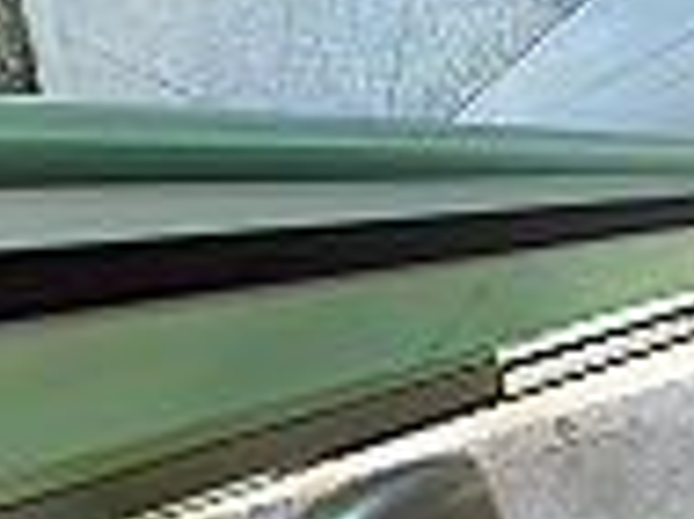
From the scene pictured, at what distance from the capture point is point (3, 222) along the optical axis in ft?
0.476

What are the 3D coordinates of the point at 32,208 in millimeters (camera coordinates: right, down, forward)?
(-67, -11, 150)

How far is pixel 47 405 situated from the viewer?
0.177m

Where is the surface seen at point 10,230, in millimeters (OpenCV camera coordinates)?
(-68, -6, 144)

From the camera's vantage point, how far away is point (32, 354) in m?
0.155

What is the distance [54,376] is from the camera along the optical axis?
0.550ft

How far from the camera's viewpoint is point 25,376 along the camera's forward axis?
16.2 centimetres

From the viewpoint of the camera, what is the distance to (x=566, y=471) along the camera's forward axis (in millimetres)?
1147

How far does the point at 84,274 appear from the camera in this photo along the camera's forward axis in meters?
0.146

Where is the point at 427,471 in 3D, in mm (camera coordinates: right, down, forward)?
(15, 39, 120)

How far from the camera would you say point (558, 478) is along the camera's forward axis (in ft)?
3.796

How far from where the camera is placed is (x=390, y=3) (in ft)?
4.187
